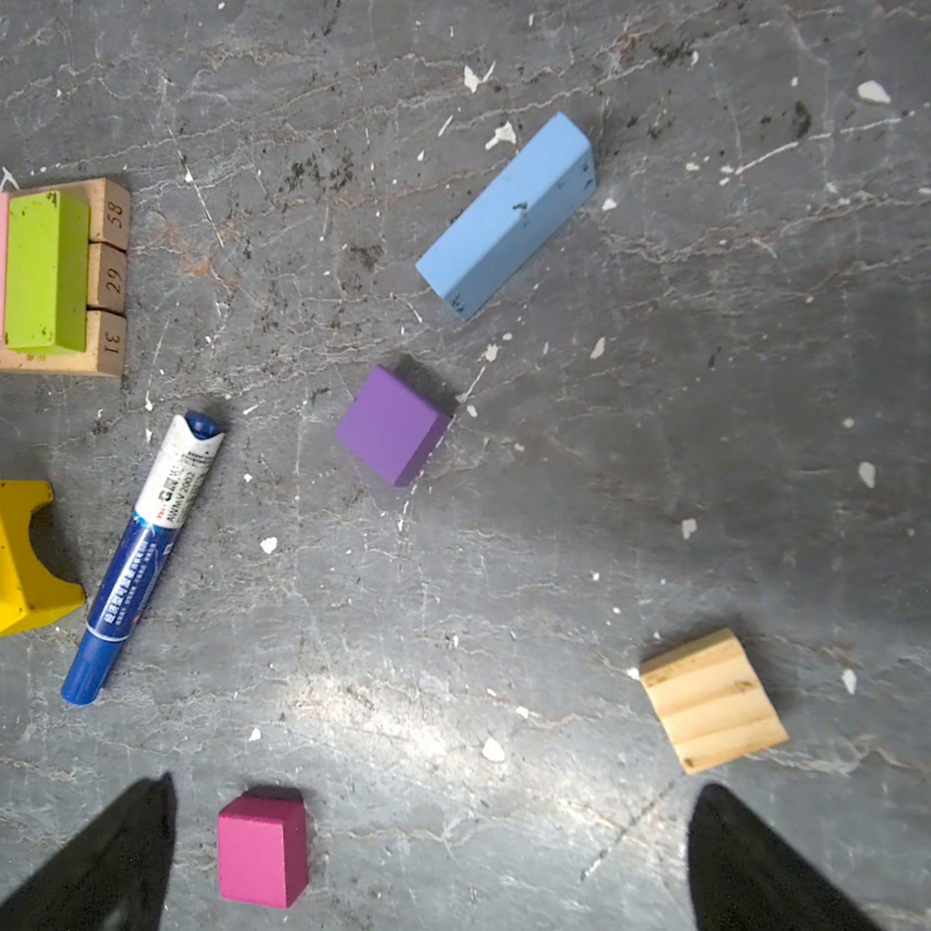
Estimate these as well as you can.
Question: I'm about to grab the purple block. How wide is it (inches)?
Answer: Around 1.3 inches across.

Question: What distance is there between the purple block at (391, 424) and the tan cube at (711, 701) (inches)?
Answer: About 5.0 inches, straight-line.

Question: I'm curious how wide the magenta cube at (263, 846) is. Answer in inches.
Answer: 1.4 inches or so.

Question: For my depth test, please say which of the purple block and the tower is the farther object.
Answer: The farther one is the tower.

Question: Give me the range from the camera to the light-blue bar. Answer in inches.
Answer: The light-blue bar sits about 7.0 inches away.

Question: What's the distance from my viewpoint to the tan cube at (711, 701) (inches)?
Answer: About 6.7 inches from the camera.

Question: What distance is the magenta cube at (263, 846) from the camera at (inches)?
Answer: Around 8.5 inches.

